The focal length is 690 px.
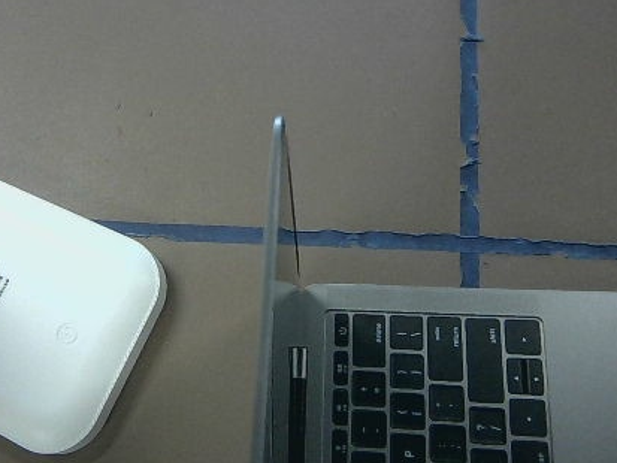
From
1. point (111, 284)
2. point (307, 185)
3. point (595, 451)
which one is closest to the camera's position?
point (595, 451)

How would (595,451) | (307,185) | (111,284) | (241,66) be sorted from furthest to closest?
(241,66) → (307,185) → (111,284) → (595,451)

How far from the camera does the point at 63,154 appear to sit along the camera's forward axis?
0.408 m

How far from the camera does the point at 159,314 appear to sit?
0.373 metres

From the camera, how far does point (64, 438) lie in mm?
346

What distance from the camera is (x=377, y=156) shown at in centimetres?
39.5

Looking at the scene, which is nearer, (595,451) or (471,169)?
(595,451)

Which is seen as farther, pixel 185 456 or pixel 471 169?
pixel 471 169

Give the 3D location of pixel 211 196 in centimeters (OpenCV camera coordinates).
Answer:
(-5.6, -2.0, 39.4)

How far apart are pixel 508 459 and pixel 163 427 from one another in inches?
6.69

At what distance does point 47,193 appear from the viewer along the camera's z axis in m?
0.402

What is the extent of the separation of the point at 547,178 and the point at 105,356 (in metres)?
0.253

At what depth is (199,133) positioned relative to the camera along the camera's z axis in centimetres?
40.7

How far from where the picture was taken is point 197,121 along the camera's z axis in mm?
409

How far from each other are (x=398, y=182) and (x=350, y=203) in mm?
29

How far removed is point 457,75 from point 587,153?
82mm

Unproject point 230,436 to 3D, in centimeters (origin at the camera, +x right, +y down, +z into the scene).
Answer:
(-4.0, 10.5, 35.5)

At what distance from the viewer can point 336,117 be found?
1.323 feet

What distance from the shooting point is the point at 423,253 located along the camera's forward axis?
377mm

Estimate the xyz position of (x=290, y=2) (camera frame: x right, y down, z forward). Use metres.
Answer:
(-0.011, -0.142, 0.429)

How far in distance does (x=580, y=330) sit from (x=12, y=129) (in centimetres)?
34.0

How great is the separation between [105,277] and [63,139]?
3.95 inches

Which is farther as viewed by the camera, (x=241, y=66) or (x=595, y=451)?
(x=241, y=66)
